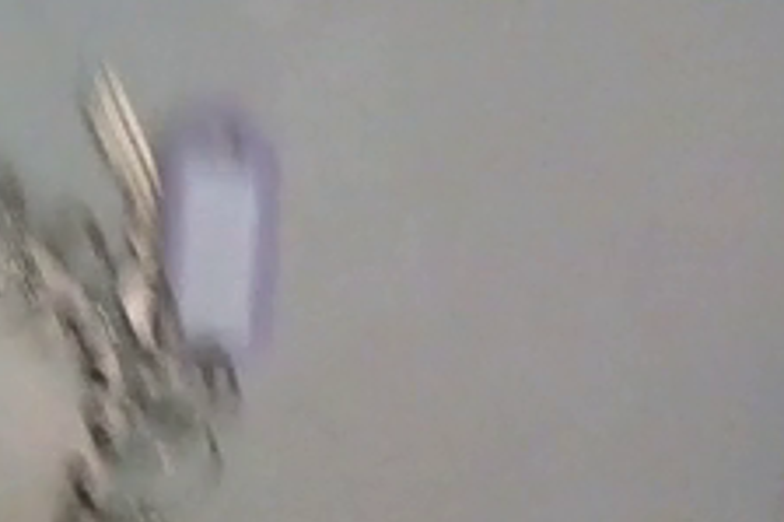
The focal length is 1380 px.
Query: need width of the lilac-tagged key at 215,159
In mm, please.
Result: 21 mm
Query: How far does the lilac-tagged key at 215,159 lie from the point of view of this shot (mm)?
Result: 253 mm
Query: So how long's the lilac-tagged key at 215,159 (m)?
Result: 0.046 m
